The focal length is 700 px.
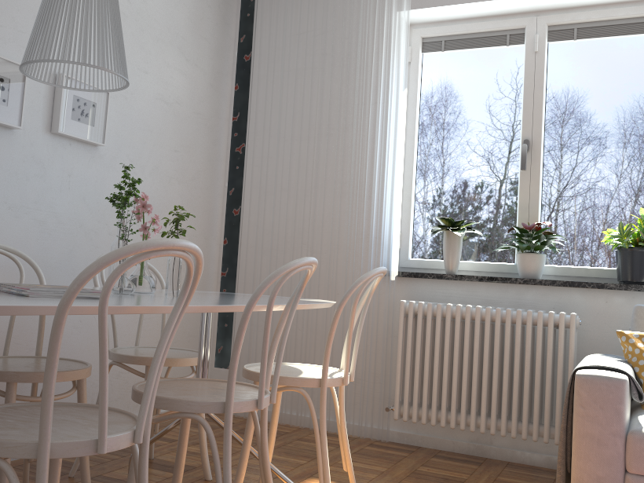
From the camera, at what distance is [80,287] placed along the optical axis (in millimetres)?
1253

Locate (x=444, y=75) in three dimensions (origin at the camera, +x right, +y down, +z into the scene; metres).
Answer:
(0.73, -0.99, 4.17)

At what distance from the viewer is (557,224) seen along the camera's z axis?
3.86 metres

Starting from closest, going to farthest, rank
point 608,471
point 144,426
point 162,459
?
point 144,426 → point 608,471 → point 162,459

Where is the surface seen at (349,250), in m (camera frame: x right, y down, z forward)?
(0.16, 0.05, 3.97)

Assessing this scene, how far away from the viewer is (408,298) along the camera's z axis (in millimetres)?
3897

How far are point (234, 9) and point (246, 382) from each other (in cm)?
238

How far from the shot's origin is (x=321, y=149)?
4.09 m

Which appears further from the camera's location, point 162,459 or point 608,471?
point 162,459

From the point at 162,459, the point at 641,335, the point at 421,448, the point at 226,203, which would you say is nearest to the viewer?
the point at 641,335

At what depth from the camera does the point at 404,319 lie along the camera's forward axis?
12.1 ft

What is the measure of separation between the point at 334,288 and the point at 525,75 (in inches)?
63.6

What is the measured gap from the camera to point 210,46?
4.25 meters

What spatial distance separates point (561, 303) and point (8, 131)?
2.74m

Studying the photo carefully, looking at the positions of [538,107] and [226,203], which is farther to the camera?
[226,203]

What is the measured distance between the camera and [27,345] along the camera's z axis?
3.03m

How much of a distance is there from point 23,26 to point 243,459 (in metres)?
2.03

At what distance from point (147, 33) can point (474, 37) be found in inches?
74.0

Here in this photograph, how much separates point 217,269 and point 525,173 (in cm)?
194

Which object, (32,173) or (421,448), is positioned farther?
(421,448)

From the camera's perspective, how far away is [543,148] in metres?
3.90

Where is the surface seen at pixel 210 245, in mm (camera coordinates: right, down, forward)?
(-696, 24, 4335)

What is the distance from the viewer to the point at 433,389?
358cm
